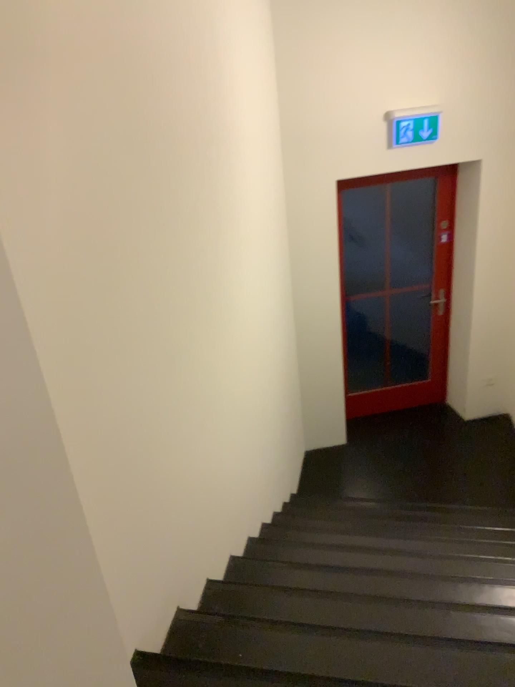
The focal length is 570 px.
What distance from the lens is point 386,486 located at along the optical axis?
404cm

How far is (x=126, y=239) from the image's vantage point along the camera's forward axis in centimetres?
146

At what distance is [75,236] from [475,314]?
374 centimetres

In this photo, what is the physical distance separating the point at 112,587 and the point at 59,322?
2.20 ft

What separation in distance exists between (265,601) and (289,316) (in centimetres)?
231

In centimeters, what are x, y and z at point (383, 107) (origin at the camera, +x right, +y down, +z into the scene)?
(81, -146, 365)

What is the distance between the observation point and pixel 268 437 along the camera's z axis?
323 cm

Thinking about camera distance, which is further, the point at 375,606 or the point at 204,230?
the point at 204,230

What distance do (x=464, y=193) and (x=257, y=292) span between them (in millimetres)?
1992

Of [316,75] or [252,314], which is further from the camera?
[316,75]

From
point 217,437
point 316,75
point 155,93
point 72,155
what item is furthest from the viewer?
point 316,75

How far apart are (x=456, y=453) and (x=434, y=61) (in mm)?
2768

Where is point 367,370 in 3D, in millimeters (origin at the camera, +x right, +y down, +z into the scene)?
(953, 294, 4910)

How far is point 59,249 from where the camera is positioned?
1.15 m

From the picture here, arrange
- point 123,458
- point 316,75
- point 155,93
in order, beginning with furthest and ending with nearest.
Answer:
point 316,75 > point 155,93 > point 123,458

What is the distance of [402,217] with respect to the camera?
4434 mm

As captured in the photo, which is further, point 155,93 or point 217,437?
point 217,437

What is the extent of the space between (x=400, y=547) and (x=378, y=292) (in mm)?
2453

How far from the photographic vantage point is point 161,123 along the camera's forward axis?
1.69m

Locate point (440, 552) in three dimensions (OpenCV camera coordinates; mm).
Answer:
(818, 966, 2553)

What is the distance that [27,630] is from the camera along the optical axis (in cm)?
73

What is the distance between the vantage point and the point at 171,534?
68.9 inches

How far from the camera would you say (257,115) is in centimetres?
313
